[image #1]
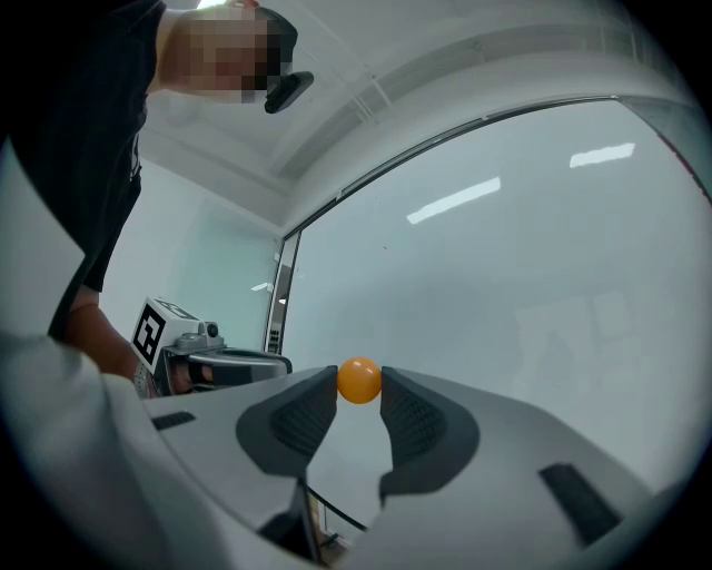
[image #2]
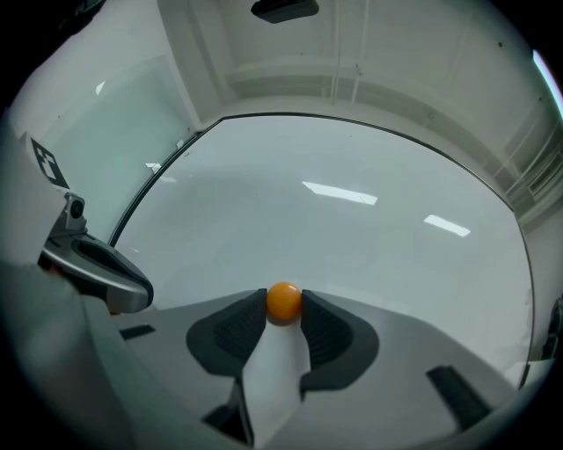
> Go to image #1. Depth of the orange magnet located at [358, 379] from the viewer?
Around 10.0cm.
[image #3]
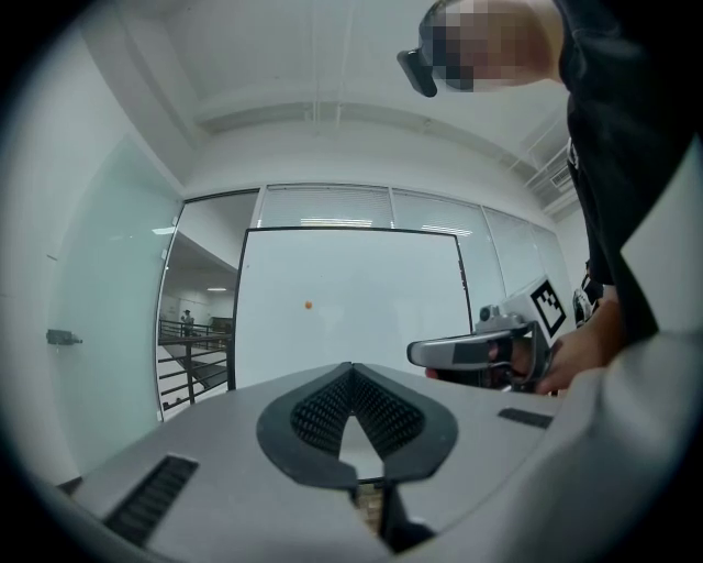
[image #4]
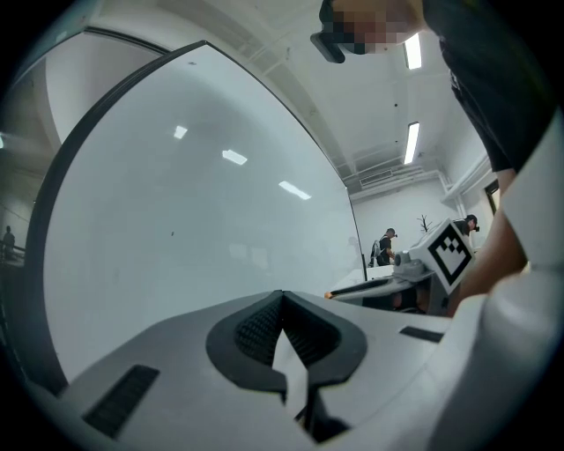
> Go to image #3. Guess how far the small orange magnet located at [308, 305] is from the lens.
Around 72.4cm.
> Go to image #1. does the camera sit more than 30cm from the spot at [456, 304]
No.
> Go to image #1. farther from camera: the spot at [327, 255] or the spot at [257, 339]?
The spot at [257, 339].
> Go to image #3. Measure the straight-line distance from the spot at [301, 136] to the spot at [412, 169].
Around 124.1cm.
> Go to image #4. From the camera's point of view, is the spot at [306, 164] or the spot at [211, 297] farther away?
The spot at [306, 164].
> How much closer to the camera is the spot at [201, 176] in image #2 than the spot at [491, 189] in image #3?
136.6cm.
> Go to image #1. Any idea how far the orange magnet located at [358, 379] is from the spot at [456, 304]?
Around 19.6cm.
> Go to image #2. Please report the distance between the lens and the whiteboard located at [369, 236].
Around 12.5cm.
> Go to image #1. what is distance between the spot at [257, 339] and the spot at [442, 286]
Around 164.4cm.
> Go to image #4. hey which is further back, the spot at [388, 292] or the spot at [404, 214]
The spot at [404, 214].
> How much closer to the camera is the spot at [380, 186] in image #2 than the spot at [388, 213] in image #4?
295.4cm.
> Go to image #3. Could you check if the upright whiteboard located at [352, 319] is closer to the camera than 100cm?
Yes.
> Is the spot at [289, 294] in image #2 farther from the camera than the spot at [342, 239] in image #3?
No.
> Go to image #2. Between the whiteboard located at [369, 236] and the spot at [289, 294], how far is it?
Around 10.0cm.
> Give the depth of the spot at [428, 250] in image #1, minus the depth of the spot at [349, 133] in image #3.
-121.9cm.
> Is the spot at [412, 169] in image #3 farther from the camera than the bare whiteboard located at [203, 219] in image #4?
Yes.
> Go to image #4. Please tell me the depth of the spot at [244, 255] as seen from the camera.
Around 16.2cm.
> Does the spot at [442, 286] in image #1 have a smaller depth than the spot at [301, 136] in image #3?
Yes.
